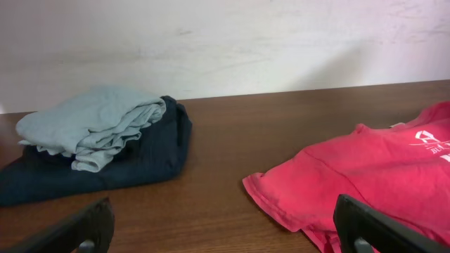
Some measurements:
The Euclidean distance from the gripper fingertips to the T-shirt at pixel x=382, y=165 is 328 millimeters.
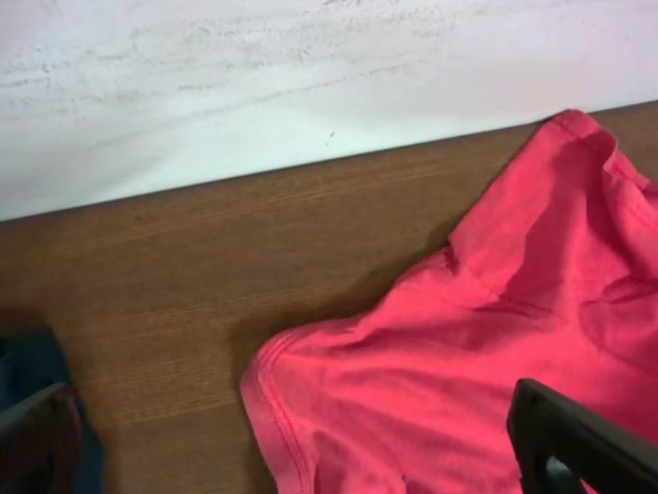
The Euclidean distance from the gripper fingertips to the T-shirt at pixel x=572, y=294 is 264 millimeters.
